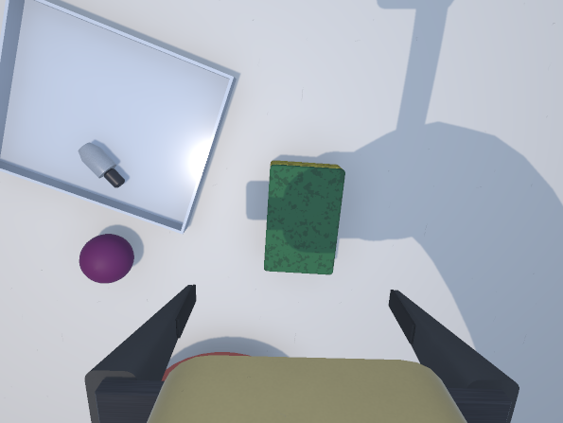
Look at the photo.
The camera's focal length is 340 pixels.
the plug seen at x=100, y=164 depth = 0.252 m.
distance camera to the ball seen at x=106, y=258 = 0.255 m.
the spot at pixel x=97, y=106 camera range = 0.256 m.
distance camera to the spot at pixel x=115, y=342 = 0.319 m.
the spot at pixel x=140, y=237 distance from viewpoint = 0.290 m.
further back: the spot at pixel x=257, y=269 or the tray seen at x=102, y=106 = The spot at pixel x=257, y=269.
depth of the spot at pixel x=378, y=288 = 0.308 m.
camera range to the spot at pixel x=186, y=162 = 0.269 m.
